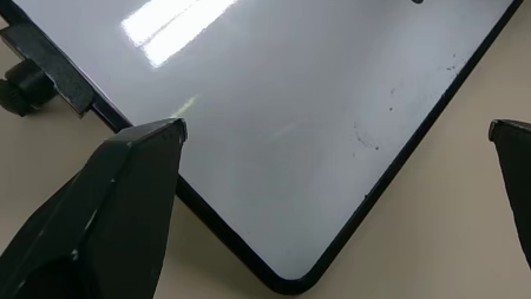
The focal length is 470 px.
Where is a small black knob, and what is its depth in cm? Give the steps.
Location: (25, 90)
Endpoints: (5, 109), (42, 71)
Span in pixels = sqrt((42 - 5)^2 + (109 - 71)^2) = 53 px
Physical span ≈ 1.5 cm
Depth = focal length * physical span / span in pixels = 470 * 1.5 / 53 = 13.3 cm
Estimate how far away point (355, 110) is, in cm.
18.2
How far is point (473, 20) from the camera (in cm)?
21.9
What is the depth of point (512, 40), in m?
0.235
